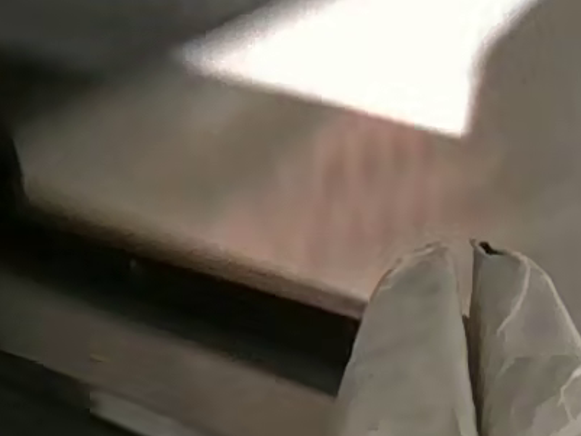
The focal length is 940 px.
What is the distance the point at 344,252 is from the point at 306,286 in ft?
0.074

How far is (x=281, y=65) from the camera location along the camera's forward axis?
40.0 cm

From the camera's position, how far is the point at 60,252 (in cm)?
43.1

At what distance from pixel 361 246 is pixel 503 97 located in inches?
3.23

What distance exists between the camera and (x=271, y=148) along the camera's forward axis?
402mm

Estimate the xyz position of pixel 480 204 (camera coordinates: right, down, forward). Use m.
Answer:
(0.074, -0.005, 0.363)

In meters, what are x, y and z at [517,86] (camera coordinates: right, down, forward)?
(0.087, -0.049, 0.357)

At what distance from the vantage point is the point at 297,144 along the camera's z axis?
397 millimetres

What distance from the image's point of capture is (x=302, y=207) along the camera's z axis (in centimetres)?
39.6

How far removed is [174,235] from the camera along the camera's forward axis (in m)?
0.421

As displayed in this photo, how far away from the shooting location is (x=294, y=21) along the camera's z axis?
0.398m

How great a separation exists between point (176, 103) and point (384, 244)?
11.3 cm

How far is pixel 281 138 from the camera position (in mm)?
399

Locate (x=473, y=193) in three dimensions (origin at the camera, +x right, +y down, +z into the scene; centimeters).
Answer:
(7.2, -0.9, 36.5)

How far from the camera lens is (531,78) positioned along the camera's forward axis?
355 mm
